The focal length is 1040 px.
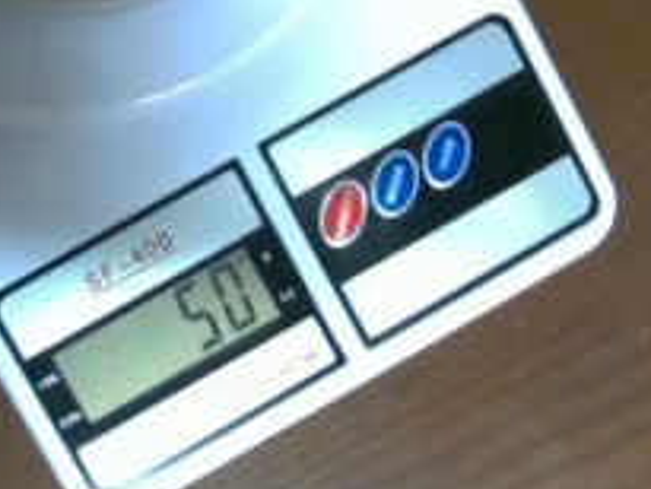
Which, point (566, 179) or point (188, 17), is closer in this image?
point (188, 17)

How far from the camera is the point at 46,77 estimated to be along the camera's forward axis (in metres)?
0.22

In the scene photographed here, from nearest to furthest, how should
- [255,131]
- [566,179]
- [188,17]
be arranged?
[188,17]
[255,131]
[566,179]

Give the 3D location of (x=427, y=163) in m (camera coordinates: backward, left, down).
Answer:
(-0.257, -0.023, -0.019)

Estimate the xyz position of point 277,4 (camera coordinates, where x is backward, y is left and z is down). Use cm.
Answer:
(-24.5, 1.2, -5.5)

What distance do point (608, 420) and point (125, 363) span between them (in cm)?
12.6

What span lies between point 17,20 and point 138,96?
3.5cm

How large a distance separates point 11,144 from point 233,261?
0.06m

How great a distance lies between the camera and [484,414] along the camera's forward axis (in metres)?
0.27

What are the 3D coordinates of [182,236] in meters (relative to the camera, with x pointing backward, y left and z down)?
(-0.241, 0.034, -0.002)

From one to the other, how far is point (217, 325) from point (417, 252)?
0.168ft

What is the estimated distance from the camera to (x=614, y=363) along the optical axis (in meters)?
0.28

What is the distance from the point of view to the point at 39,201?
0.23 metres

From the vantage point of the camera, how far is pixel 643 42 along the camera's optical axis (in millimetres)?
293

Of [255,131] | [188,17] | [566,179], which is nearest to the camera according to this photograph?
[188,17]

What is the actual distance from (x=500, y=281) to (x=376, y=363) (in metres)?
0.04

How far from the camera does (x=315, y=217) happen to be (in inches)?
9.84

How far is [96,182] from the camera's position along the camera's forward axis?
23.6 centimetres

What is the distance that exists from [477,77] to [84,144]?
0.10 metres

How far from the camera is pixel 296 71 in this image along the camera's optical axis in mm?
249

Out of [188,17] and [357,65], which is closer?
[188,17]

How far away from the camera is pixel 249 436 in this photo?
9.64 inches
